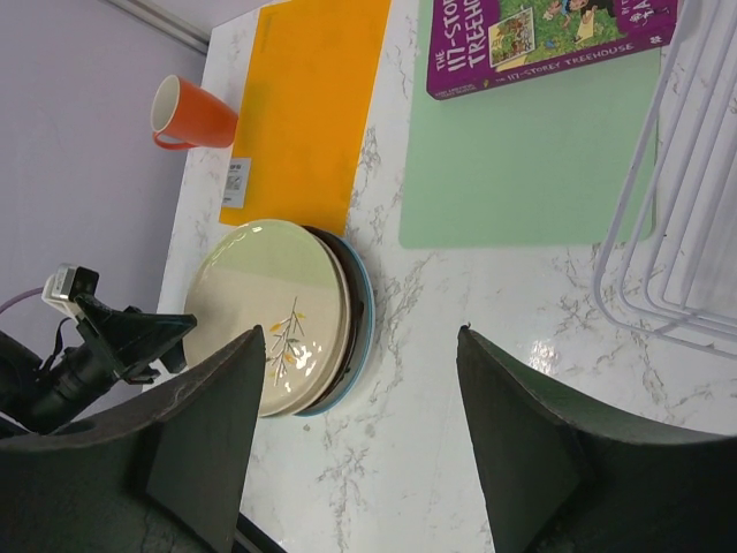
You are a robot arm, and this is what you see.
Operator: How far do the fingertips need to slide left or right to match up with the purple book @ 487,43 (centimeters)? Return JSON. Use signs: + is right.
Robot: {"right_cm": 11}
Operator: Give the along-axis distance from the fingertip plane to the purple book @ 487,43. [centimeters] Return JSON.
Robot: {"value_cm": 32}
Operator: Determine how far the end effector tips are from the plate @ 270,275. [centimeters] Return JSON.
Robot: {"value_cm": 36}
